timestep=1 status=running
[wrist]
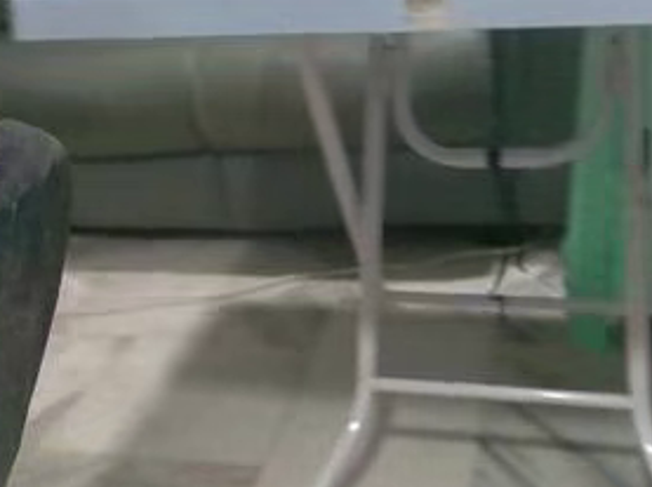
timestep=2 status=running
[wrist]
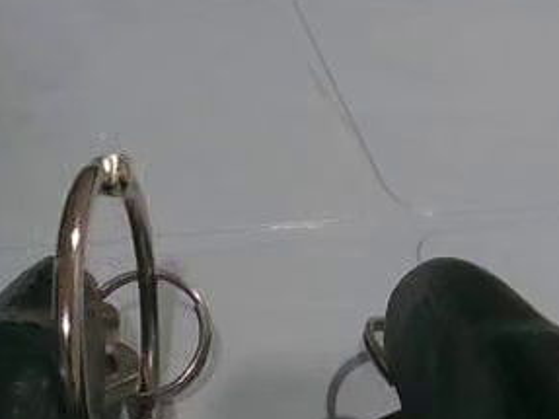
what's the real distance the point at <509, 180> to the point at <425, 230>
3.1 cm
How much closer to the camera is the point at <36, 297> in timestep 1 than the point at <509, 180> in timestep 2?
8.2 cm
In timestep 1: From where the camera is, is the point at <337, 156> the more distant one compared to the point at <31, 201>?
yes
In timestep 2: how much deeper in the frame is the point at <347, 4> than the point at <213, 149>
7.7 cm
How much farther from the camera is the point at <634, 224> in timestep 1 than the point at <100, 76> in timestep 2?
98.6 cm
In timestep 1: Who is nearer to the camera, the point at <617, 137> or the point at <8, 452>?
the point at <8, 452>
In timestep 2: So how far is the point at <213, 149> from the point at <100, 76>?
3.5 cm
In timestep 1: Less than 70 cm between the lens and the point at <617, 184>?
no
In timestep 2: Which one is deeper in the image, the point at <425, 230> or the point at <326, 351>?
the point at <425, 230>
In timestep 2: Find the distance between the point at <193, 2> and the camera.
21.7 cm
